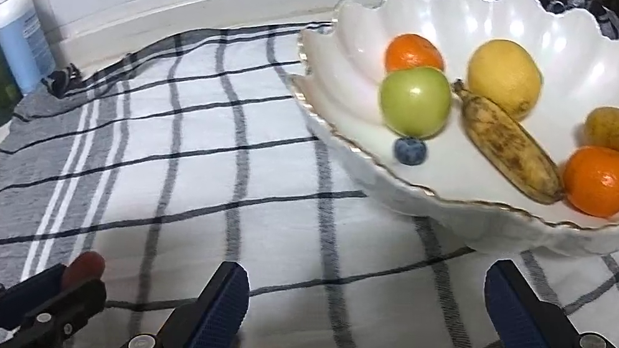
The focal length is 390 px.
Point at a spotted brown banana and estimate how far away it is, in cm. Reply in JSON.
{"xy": [513, 144], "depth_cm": 21.8}
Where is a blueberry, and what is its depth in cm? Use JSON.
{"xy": [410, 150], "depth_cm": 23.4}
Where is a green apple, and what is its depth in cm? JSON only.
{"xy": [416, 109], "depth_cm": 23.5}
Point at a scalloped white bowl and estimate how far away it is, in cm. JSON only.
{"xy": [498, 14], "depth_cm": 32.9}
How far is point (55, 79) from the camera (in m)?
0.320
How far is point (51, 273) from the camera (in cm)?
14.0
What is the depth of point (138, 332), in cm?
16.3
